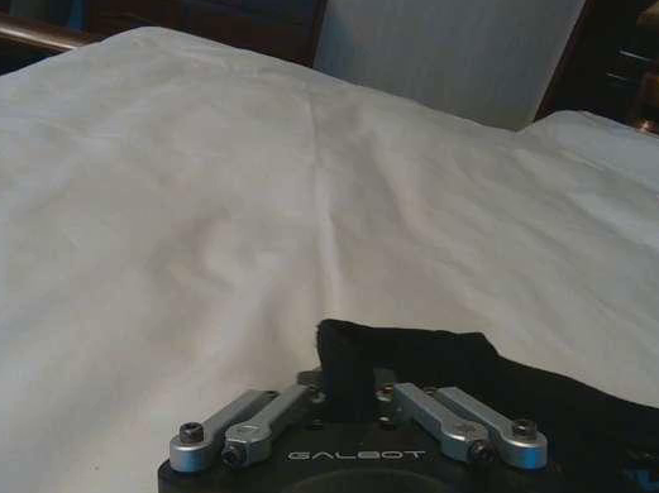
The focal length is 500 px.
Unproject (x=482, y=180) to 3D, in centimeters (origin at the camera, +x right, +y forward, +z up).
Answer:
(19.2, 63.5, 8.3)

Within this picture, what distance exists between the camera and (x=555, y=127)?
137.3 centimetres

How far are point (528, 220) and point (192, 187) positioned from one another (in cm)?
34.8

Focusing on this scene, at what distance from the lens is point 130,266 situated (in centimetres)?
26.5

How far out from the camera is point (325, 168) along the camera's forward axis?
0.494m

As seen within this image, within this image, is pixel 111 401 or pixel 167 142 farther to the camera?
pixel 167 142

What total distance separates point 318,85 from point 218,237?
73.8 cm

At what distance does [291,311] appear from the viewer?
0.858 ft

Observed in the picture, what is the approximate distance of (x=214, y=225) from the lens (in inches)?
13.28

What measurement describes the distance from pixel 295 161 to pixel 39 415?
35.9 cm

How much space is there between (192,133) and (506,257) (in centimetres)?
32.6

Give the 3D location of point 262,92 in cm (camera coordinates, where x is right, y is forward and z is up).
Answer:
(-10.0, 74.9, 22.9)

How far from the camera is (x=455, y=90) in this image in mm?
3258

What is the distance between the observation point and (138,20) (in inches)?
95.99

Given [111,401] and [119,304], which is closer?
[111,401]

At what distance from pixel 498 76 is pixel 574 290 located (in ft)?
10.478

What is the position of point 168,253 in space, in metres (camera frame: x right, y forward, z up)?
(-0.094, 0.289, -0.004)

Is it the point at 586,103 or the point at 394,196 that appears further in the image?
the point at 586,103

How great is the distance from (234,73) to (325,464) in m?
0.845

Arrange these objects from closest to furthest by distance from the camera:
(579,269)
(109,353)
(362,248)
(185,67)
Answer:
(109,353) → (362,248) → (579,269) → (185,67)

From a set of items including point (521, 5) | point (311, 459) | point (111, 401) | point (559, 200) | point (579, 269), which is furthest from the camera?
point (521, 5)

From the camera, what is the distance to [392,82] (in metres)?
3.191

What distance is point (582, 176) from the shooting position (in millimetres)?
789
